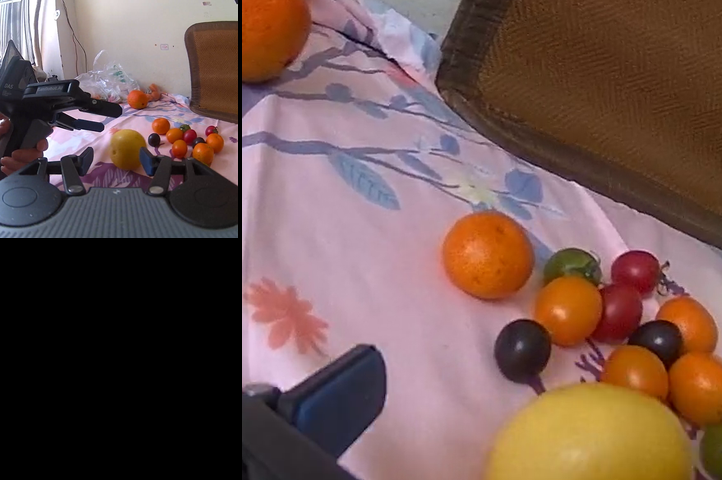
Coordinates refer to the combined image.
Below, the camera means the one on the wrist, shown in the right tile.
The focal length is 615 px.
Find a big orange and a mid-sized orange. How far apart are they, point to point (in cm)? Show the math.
Big orange: pixel (245, 15), depth ≈ 25.4 cm
Mid-sized orange: pixel (487, 255), depth ≈ 26.1 cm
Offset in the image plane ≈ 16.5 cm
Depth offset = 26.1 - 25.4 = 0.7 cm
Distance = sqrt(offset in the image plane^2 + depth offset^2) = sqrt(16.5^2 + 0.7^2) = 16.5 cm
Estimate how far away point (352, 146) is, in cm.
30.4
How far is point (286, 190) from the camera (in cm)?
24.2
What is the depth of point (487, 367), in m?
0.242
